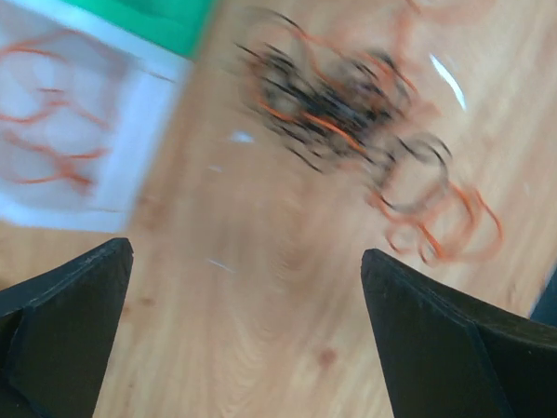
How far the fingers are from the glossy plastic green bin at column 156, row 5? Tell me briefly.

My estimate: 152 millimetres.

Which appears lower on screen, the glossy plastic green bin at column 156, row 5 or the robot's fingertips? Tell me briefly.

In the image, the robot's fingertips appear lower than the glossy plastic green bin at column 156, row 5.

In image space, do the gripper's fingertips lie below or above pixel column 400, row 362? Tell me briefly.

In the image, the gripper's fingertips are above pixel column 400, row 362.

